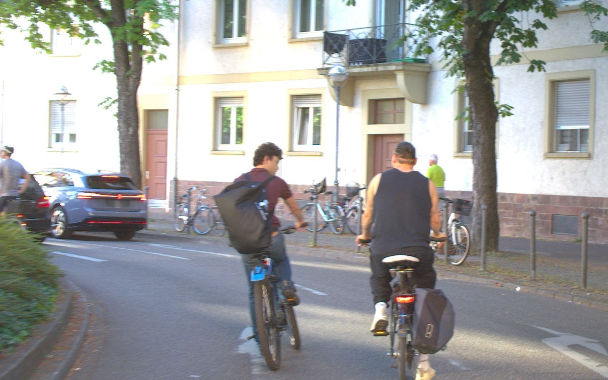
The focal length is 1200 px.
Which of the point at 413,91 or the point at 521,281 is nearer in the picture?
the point at 521,281

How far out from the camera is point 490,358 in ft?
33.2

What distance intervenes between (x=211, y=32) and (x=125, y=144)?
4689 mm

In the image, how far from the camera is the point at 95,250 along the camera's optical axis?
21899mm

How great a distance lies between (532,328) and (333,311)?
237 cm

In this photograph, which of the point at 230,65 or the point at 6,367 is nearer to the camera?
the point at 6,367

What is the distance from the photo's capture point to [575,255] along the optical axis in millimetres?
21537

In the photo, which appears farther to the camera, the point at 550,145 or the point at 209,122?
the point at 209,122

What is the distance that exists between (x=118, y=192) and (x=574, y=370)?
56.5ft

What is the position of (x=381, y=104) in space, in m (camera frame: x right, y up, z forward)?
(1.98, 2.16, 30.55)

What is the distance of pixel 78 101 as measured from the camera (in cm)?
3835

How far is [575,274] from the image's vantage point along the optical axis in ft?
59.7

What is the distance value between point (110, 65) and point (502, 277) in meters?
16.9

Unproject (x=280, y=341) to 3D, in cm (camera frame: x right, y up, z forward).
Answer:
(-18, -115, 923)

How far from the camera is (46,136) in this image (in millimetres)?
38954

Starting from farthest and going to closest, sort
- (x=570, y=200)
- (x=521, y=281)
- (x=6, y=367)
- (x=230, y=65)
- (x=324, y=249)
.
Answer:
(x=230, y=65)
(x=570, y=200)
(x=324, y=249)
(x=521, y=281)
(x=6, y=367)

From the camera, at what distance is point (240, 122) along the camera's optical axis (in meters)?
34.8

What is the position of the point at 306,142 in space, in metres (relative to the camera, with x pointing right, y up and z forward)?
(0.07, 1.29, 32.76)

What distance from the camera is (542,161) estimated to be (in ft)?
84.7

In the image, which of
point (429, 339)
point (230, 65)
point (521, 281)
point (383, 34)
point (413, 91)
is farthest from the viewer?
point (230, 65)

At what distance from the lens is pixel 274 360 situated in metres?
9.56

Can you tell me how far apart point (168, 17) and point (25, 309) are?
23.7 meters

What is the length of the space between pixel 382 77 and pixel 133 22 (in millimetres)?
6720
